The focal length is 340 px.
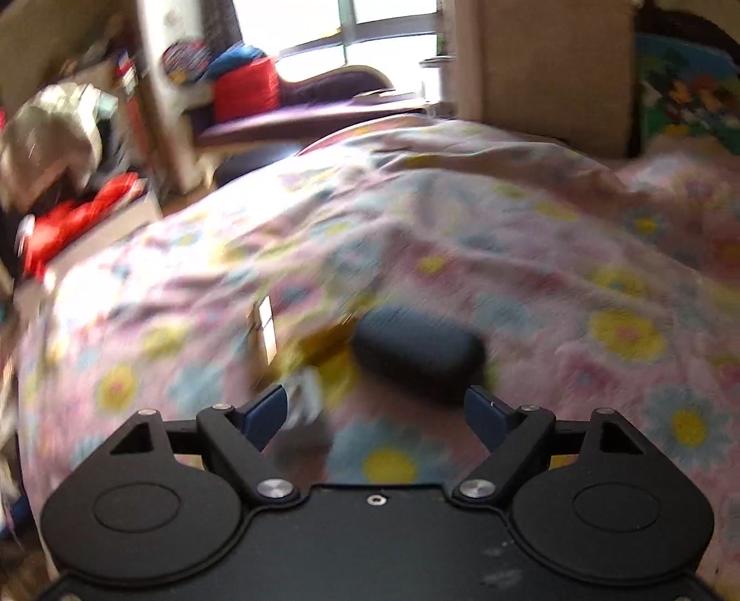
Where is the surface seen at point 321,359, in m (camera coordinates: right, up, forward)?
(-0.039, -0.036, 0.227)

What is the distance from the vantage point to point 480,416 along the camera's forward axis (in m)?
0.110

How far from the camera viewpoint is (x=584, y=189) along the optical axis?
37.7 centimetres

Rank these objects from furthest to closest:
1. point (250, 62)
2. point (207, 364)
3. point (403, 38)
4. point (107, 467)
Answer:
point (250, 62) > point (403, 38) > point (207, 364) > point (107, 467)

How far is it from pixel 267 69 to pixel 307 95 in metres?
0.340

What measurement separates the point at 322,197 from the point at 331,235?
13.4 cm

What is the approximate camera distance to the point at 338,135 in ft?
2.473

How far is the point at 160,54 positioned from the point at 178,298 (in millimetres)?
2304

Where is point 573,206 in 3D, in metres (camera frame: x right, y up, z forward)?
(0.236, 0.121, 0.363)

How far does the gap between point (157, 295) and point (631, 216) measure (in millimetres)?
569

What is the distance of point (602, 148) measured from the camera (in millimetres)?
536

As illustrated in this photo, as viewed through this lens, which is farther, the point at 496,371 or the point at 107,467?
the point at 496,371

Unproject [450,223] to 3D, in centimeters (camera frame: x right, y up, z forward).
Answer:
(7.1, 8.3, 33.6)

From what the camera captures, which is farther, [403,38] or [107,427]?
[403,38]

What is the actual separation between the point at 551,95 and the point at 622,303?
0.562 m

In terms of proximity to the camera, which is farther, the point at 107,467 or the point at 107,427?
the point at 107,427

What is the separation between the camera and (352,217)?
1.227ft

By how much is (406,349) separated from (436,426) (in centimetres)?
4.6

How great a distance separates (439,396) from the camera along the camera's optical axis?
17.8cm

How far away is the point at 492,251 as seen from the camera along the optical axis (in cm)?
28.5

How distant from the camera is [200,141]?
169.3 centimetres

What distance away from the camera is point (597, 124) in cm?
51.4

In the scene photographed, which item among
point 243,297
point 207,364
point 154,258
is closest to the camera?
point 207,364
